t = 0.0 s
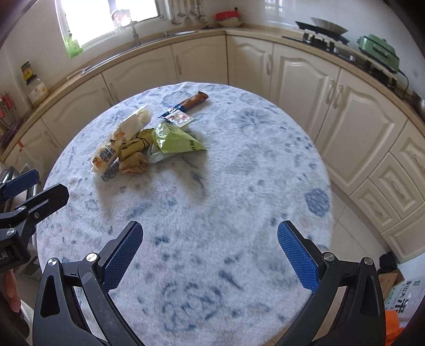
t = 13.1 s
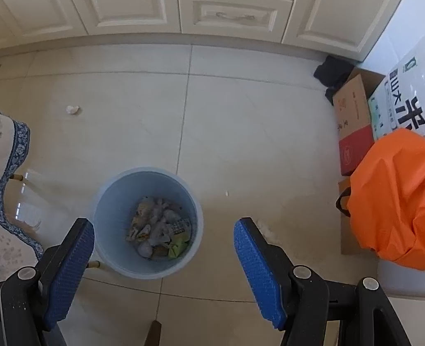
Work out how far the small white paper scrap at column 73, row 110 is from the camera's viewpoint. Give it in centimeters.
83.4
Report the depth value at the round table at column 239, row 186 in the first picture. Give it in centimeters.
19.6
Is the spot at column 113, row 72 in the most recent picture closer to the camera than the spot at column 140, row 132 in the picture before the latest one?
no
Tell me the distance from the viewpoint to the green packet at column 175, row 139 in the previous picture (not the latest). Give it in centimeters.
20.3
